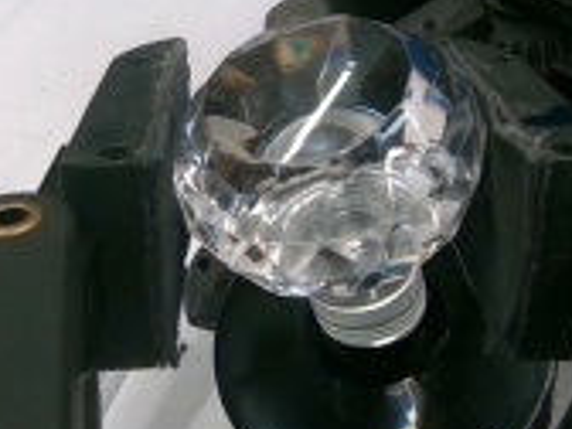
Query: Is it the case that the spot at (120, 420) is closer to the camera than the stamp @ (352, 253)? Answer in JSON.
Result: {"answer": false}
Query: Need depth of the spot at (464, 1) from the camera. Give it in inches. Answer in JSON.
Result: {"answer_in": 6.0}
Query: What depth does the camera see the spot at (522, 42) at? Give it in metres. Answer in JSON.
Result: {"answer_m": 0.150}
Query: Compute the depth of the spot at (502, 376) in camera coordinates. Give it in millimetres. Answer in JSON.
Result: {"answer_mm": 112}
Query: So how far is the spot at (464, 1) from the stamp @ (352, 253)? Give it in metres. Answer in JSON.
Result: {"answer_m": 0.090}
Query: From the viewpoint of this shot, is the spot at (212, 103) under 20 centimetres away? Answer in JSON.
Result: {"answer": true}
